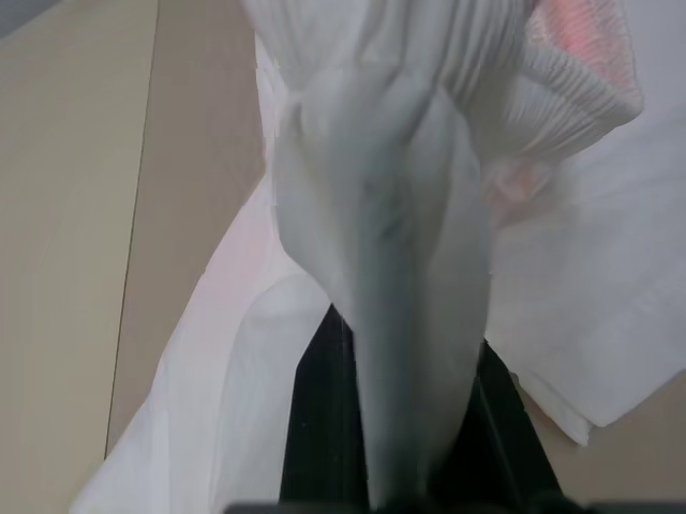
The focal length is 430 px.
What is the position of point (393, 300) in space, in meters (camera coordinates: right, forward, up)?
(0.008, 0.070, -0.007)

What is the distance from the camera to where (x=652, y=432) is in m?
0.17

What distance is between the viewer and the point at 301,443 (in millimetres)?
60

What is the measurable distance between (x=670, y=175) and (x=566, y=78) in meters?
0.17

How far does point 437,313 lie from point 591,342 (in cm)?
15.4

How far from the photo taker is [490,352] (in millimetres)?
78

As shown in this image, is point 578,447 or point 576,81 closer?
point 576,81

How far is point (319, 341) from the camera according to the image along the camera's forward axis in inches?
2.99

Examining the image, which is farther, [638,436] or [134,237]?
[134,237]

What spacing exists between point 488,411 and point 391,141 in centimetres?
4.7

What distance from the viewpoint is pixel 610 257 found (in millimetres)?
200

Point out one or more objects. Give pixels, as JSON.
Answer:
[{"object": "gathered waistband", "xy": [463, 51]}]

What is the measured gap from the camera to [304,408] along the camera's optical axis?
0.211 feet

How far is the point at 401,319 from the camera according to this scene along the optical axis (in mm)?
68

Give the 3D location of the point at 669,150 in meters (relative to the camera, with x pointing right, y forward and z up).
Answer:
(0.163, 0.211, 0.053)

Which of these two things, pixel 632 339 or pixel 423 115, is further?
pixel 632 339

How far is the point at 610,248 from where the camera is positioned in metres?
0.20

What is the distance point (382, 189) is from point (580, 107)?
0.05 meters
